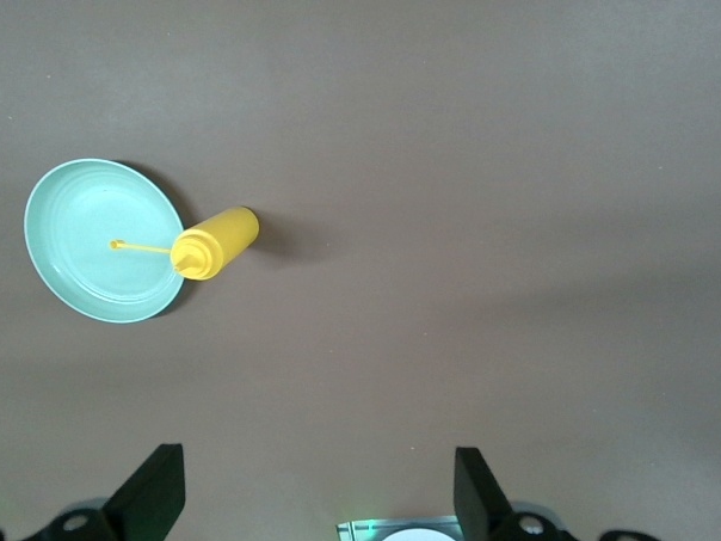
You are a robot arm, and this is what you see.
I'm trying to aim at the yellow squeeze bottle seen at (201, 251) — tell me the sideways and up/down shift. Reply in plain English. 0.119 m left and 0.064 m up in the gripper frame.
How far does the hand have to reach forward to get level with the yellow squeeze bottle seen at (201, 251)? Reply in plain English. About 0.245 m, forward only.
